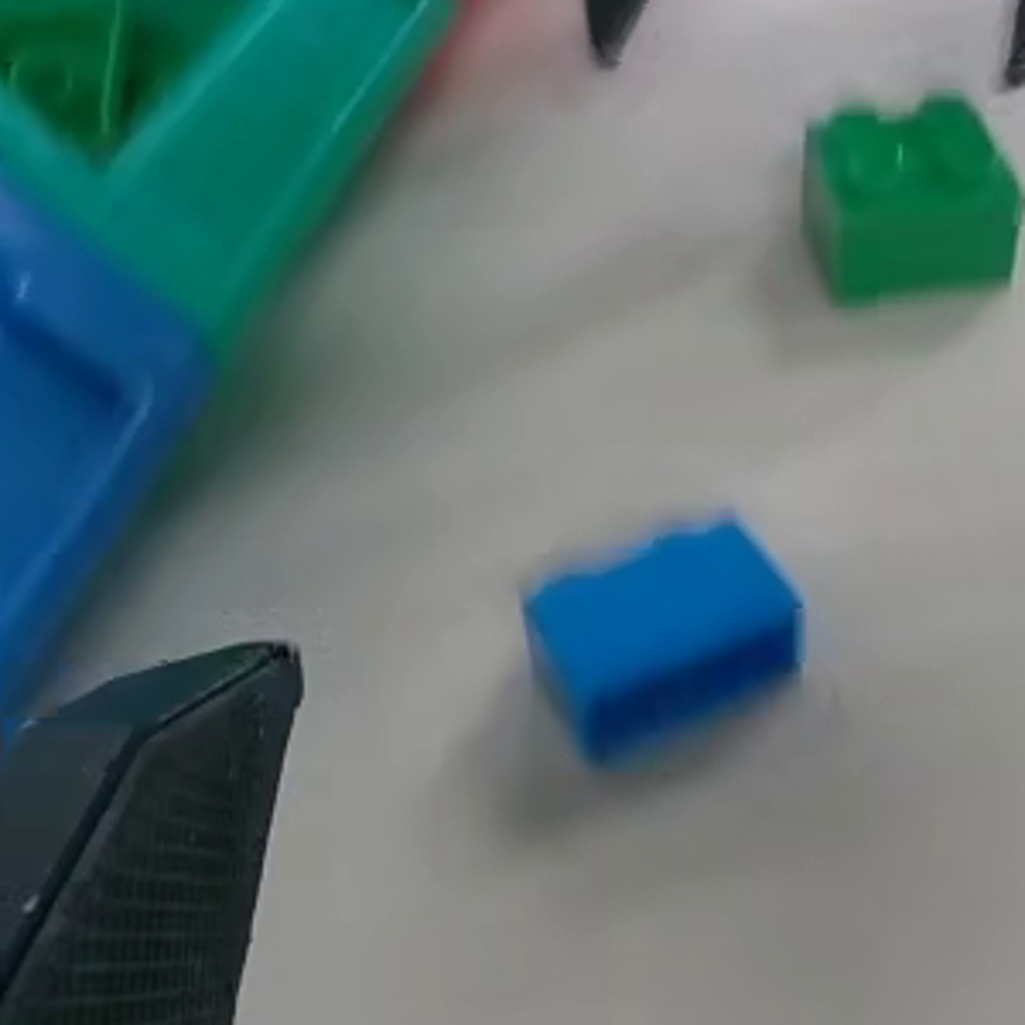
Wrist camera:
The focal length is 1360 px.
If this photo were mirrored left-to-right, would the small blue block @ (654, 640) appear on the left or right of the green block @ (913, 199)? -> right
Would tapping the green block @ (913, 199) from the right move it closer to the middle of the image? -> yes
